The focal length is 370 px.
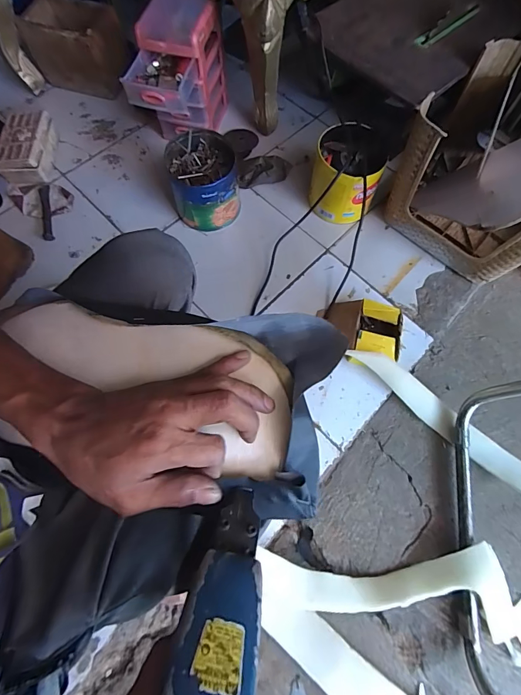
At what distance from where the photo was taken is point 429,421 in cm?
70.8

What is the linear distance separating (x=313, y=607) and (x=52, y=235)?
824mm

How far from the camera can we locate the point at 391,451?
0.703 meters

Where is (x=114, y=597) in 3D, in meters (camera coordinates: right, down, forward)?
(-0.136, 0.226, 0.394)

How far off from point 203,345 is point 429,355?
580 millimetres

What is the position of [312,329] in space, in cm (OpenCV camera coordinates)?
(4.4, -2.0, 31.2)

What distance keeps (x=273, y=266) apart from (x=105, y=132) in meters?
0.559

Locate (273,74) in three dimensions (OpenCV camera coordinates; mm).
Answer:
(28, -605, 727)

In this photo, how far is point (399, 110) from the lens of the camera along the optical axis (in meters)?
0.788

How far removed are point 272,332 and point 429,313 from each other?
55.5cm

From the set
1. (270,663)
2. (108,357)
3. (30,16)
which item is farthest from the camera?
(30,16)

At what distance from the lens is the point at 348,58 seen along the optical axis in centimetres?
66.0

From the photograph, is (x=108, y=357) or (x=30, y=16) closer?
(x=108, y=357)

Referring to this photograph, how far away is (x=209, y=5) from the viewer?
0.633 m

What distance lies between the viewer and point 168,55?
26.39 inches

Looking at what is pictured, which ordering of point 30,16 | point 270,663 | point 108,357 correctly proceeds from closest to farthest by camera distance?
point 108,357 → point 270,663 → point 30,16

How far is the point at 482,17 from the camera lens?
706mm

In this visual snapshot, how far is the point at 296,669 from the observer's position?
611 millimetres

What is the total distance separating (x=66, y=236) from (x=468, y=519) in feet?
3.061

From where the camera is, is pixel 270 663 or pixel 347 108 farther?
pixel 347 108

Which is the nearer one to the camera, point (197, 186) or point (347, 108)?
point (197, 186)

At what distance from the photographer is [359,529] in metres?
0.667

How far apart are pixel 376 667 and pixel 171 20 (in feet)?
3.722
